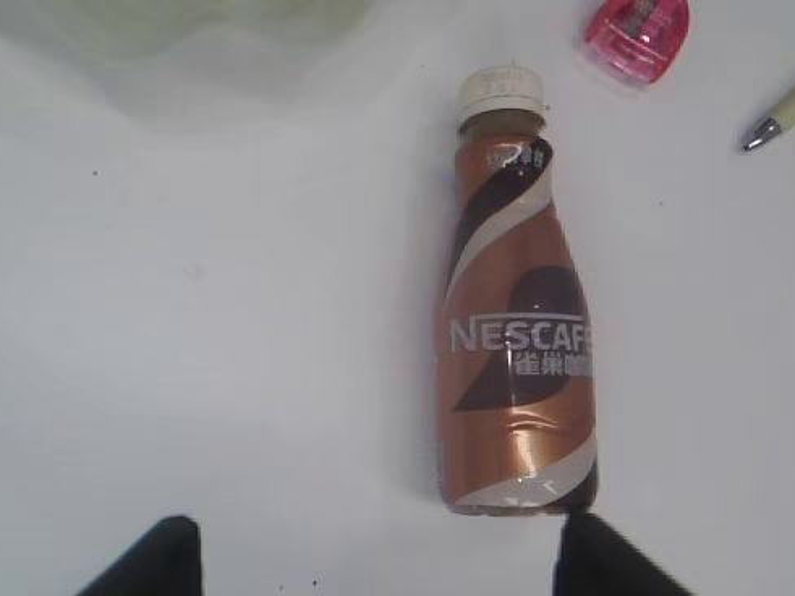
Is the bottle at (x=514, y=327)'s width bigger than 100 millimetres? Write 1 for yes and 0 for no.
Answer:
0
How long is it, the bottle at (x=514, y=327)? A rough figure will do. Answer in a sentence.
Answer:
The longest visible dimension of the bottle at (x=514, y=327) is 162 millimetres.
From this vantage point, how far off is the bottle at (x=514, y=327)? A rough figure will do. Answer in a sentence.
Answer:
Seen from the camera, the bottle at (x=514, y=327) lies at a depth of 272 millimetres.
